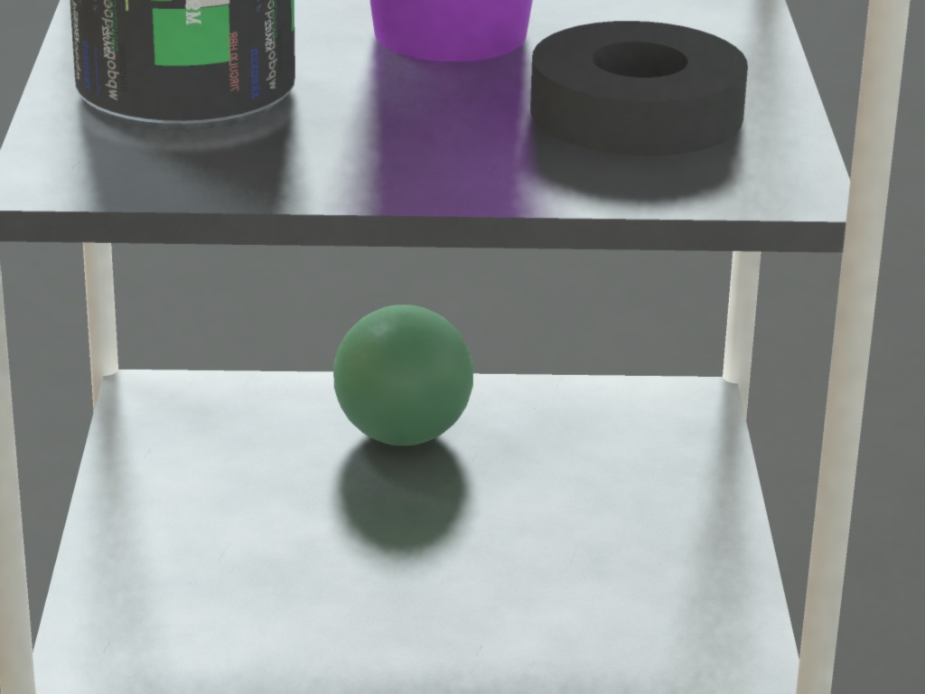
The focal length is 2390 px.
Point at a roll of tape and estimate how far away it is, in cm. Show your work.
Location: (638, 88)
Edges: (531, 82), (745, 93)
Size in the image = sqrt((745 - 531)^2 + (93 - 82)^2) = 214 px
Actual size ≈ 7.0 cm
Distance from the camera = focal length * actual size / size in the image = 2390 * 7.0 / 214 = 78.2 cm
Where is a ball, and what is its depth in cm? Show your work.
Location: (403, 375)
Edges: (403, 304), (403, 445)
Size in the image = 445 - 304 = 141 px
Actual size ≈ 5.6 cm
Distance from the camera = focal length * actual size / size in the image = 2390 * 5.6 / 141 = 94.9 cm
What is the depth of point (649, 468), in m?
0.958
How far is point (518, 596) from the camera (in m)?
0.877
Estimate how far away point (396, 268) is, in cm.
154.7
